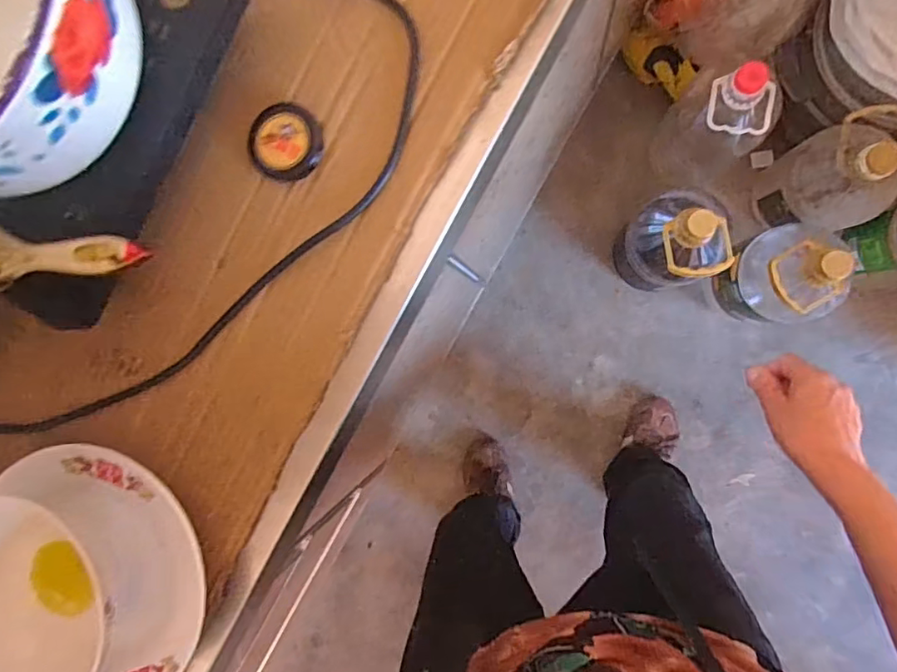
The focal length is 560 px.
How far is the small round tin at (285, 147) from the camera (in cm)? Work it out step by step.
Endpoints: (285, 102), (285, 182)
Physical size ≈ 5.8 cm
Size in the image = 182 − 102 = 80 px
Depth = focal length × physical size ÷ size in the image = 560 × 5.8 ÷ 80 = 40.6 cm
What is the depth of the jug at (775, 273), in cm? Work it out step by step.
Endpoints: (710, 281), (852, 280)
Physical size ≈ 23.0 cm
Size in the image = √((852 − 710)² + (281 − 280)²) = 142 px
Depth = focal length × physical size ÷ size in the image = 560 × 23.0 ÷ 142 = 90.7 cm
